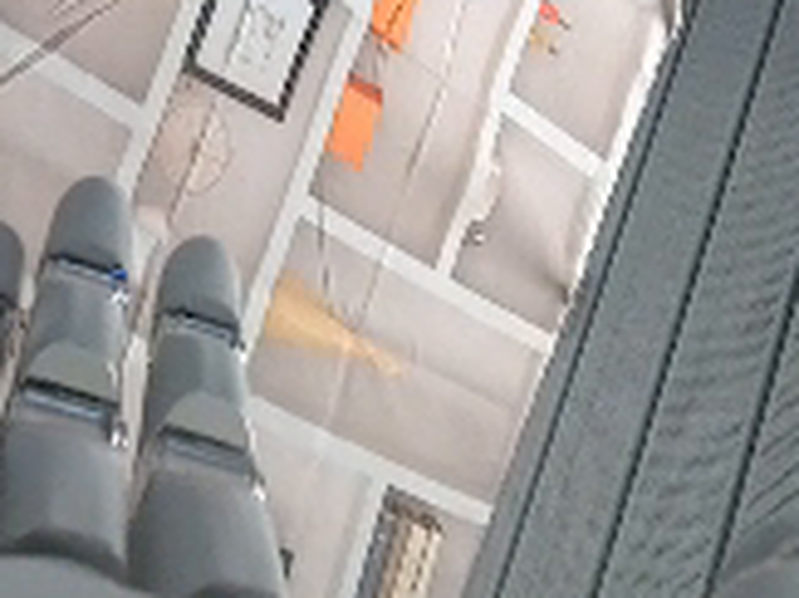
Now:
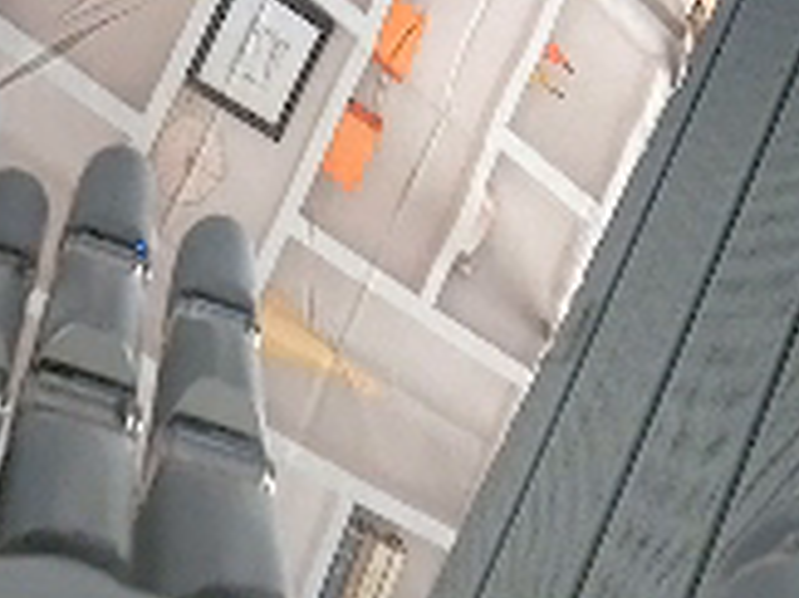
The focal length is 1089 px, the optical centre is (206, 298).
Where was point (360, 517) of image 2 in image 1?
[393, 498]
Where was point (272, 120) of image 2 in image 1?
[272, 100]
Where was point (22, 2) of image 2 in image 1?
out of view
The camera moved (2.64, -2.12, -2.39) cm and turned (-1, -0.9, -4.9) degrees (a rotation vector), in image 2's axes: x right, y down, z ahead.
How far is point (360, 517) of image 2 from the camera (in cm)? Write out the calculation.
Match in image 1: (393, 498)
Lens distortion: small, but non-square pixels can throw off triangulation
Depth: about 96.5 cm
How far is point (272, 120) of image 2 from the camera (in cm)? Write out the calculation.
Match in image 1: (272, 100)
Lens distortion: small, but non-square pixels can throw off triangulation
Depth: about 89.6 cm
